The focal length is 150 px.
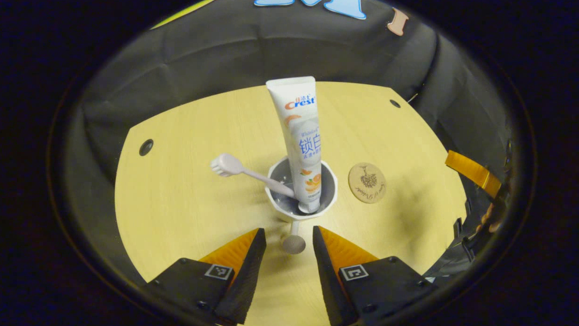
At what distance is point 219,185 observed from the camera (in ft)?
0.831

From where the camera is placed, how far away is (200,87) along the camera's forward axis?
1.322ft

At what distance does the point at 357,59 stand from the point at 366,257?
0.732 meters

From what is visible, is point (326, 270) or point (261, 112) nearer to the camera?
point (326, 270)

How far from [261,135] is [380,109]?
43.9cm

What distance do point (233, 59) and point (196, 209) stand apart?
49.6cm

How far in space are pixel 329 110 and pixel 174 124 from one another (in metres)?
0.451

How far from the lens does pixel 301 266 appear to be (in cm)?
19.3

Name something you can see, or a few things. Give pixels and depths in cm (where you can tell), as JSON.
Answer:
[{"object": "white toothpaste tube", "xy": [300, 134]}, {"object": "white faceted cup", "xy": [288, 211]}, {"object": "pale wooden desktop", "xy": [184, 206], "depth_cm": 22.1}, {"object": "round wooden coaster", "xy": [367, 183], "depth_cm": 28.7}, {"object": "pale pink toothbrush", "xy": [249, 172]}]

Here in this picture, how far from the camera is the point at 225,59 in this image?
34.4cm

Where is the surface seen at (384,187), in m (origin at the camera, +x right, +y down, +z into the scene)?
(0.214, 0.062, 0.285)

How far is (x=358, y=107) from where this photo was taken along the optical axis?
0.428 meters

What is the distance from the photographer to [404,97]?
0.724m

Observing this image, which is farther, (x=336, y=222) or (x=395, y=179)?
(x=395, y=179)

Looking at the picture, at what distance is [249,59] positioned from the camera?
14.47 inches

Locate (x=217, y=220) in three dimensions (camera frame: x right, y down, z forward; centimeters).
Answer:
(-12.3, 11.1, 21.9)

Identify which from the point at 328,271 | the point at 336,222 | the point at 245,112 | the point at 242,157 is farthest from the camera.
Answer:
the point at 245,112

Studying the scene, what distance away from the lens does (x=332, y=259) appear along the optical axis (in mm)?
81
